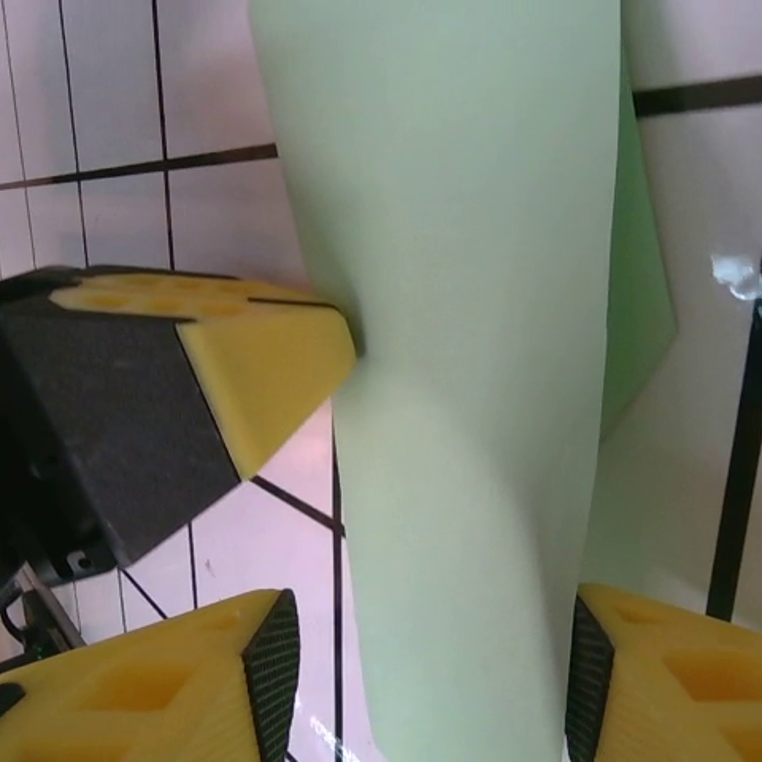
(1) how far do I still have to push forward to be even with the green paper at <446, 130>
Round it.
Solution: 6 cm.
